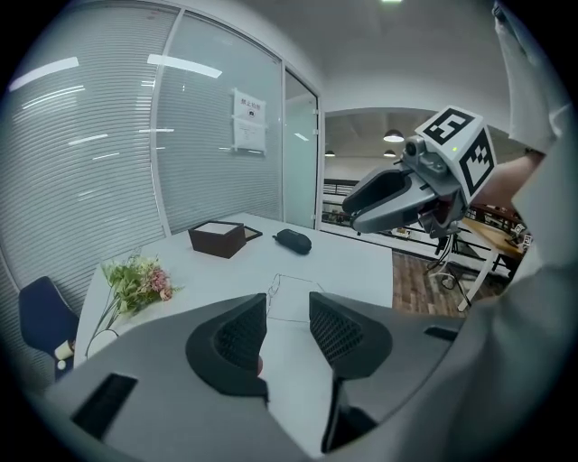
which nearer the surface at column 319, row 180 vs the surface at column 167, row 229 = The surface at column 167, row 229
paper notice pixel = column 249, row 122
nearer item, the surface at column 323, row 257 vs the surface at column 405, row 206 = The surface at column 405, row 206
